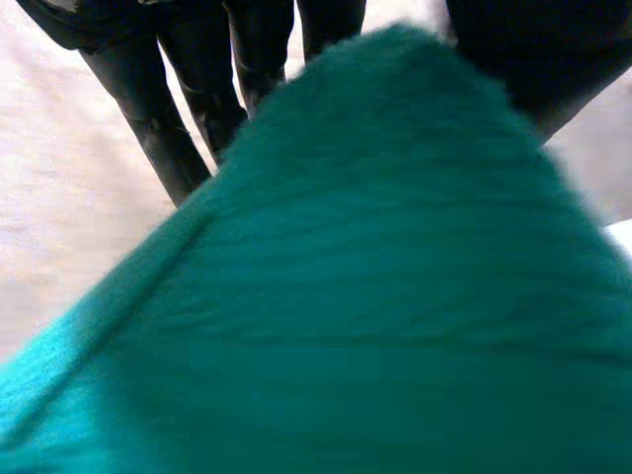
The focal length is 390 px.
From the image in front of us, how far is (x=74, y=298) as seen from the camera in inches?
21.62

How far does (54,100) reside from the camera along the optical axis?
0.59 metres

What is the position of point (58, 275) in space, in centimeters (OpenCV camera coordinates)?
(-36.8, 4.9, 54.8)

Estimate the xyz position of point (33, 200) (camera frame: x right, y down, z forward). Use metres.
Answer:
(-0.410, -0.057, 0.555)

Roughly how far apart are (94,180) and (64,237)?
0.319 ft

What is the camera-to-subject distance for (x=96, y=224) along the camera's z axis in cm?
58.1

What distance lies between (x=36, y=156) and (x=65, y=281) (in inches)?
7.58

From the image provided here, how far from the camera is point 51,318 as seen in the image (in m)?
0.53

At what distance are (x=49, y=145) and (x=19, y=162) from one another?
0.05 metres

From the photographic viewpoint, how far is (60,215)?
565 millimetres

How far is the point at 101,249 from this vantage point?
1.892 feet

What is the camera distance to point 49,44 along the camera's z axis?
1.986ft

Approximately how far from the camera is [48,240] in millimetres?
553

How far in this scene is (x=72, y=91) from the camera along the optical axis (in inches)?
23.83

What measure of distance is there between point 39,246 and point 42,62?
11.44 inches

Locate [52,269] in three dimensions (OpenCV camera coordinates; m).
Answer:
(-0.376, 0.041, 0.547)

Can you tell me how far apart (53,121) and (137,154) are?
12.5cm
